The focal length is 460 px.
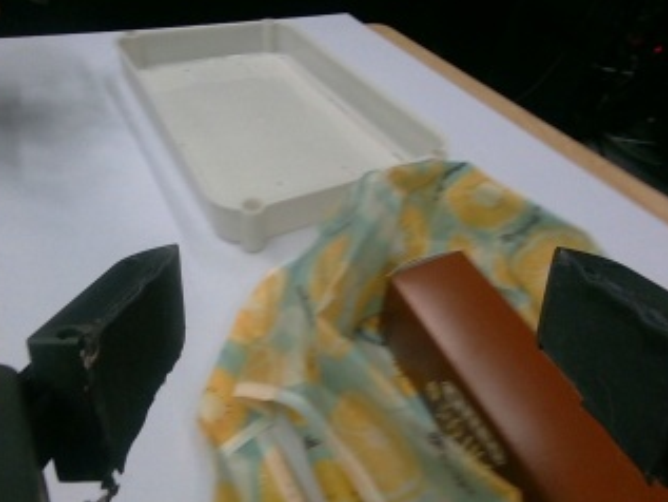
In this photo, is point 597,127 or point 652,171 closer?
point 652,171

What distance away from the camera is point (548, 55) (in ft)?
4.874

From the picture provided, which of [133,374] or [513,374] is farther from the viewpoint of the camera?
[513,374]

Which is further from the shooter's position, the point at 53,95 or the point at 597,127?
the point at 597,127

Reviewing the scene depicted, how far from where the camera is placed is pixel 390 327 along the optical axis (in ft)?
0.844

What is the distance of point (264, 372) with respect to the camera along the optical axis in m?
0.227

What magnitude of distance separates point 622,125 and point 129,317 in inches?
88.60

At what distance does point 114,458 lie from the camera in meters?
0.066

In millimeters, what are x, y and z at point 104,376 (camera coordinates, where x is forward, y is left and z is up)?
(63, 32, -18)

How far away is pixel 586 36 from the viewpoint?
56.61 inches

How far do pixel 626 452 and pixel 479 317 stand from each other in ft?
0.512

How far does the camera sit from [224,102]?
0.465 metres

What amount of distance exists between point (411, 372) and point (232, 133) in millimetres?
282

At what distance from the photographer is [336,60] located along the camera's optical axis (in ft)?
1.572

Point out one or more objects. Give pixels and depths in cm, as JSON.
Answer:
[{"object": "cloth", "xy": [334, 315], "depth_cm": 20.3}, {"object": "box", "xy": [489, 378], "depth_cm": 20.3}]

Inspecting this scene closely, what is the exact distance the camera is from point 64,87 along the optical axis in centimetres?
45.2

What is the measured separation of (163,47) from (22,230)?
279 mm

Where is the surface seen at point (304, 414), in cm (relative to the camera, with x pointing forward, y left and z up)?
(20.8, 1.4, -7.4)
